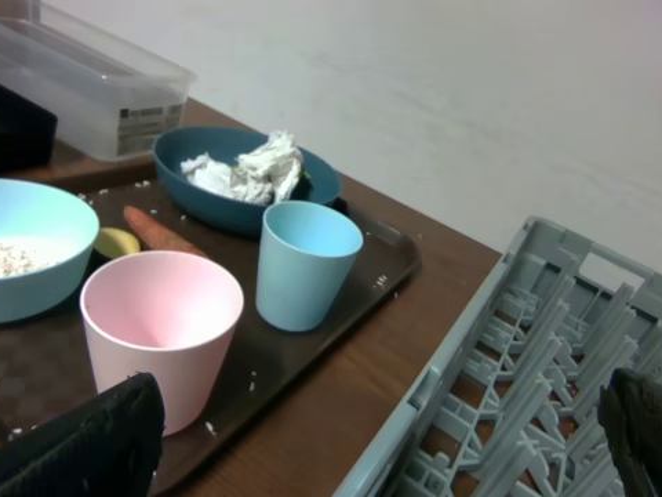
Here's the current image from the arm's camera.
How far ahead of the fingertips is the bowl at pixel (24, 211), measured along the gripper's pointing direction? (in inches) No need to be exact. 9 inches
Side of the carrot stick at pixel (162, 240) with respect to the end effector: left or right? left
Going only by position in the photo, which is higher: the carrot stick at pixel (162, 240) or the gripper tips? the carrot stick at pixel (162, 240)
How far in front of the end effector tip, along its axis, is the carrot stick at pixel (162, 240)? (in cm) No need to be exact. 26 centimeters
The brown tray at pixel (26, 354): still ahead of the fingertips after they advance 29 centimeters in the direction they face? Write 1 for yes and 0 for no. 0
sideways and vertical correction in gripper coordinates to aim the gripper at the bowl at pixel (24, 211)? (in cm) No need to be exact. left: 26 centimeters, down: 4 centimeters
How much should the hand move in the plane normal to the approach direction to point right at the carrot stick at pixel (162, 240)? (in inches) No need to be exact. left: 7 inches, down: 3 inches
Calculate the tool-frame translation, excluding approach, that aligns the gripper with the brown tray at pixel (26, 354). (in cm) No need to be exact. left: 21 centimeters, down: 10 centimeters
